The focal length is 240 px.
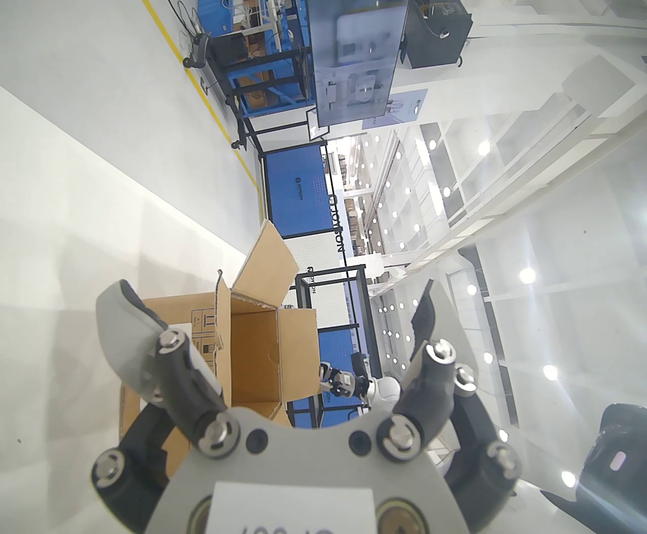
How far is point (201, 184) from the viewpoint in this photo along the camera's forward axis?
6.218 ft

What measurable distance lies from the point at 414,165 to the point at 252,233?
4.39 m

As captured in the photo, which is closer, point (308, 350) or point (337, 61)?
point (308, 350)

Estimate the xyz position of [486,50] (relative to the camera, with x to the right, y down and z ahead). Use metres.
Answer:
(2.405, -2.988, 2.989)

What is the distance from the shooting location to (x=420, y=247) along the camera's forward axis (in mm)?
6017

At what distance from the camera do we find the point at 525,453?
4.16 meters

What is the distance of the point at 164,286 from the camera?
0.44 metres

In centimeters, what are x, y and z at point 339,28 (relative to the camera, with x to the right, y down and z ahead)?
(26.0, -208.6, 196.2)

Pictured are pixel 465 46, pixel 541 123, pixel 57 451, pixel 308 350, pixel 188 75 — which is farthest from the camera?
pixel 541 123

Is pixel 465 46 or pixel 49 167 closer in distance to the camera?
pixel 49 167

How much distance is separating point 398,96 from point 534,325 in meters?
4.50

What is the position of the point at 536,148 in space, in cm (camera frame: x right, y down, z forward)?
(369.4, -200.0, 367.5)

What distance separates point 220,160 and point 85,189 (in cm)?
230.5

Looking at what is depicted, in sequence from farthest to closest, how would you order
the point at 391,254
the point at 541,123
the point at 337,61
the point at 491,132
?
the point at 391,254 → the point at 491,132 → the point at 541,123 → the point at 337,61

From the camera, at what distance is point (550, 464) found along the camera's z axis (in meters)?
3.84

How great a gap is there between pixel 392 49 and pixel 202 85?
1823mm

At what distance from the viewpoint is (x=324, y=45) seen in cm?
208.5

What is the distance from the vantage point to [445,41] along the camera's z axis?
267.2cm

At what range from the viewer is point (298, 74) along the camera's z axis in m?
2.35

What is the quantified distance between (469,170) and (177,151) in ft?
16.72

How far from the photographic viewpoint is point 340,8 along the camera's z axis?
5.920ft

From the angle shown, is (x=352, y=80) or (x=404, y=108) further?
(x=404, y=108)

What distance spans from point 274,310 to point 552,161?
199.40 inches
